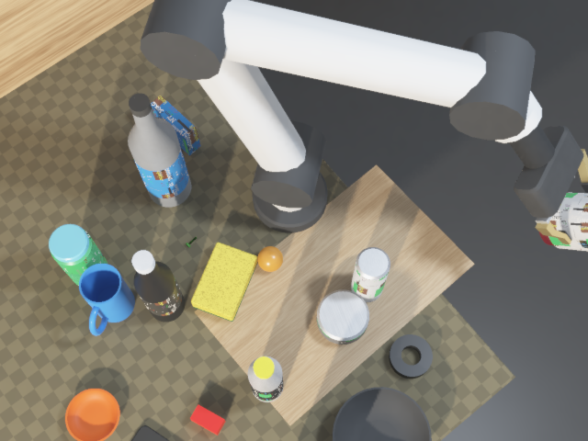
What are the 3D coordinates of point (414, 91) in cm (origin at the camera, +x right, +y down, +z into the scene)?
(15.3, -16.3, 104.9)

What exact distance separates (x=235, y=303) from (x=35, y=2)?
23.90 inches

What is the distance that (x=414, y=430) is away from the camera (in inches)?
50.63

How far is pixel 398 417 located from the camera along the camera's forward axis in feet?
4.271

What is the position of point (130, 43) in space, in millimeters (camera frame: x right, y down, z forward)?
(-310, -334, 1565)

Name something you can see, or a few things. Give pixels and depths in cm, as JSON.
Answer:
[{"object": "can", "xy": [370, 273], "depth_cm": 125.7}, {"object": "jar", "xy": [571, 222], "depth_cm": 122.4}]

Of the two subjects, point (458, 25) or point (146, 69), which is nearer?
point (146, 69)

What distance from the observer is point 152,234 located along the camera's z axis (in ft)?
4.674

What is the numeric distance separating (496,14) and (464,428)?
1.317 meters

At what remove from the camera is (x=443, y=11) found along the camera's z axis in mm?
2669

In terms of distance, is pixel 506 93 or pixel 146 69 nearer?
pixel 506 93

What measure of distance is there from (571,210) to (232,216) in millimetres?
558

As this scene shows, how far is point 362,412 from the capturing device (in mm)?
1303

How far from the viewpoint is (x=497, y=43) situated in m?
1.065

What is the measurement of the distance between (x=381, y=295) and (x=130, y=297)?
0.414 m

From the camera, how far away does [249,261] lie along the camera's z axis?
1.372 meters

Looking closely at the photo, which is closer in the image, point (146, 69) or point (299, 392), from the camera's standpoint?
point (299, 392)

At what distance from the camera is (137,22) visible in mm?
1582
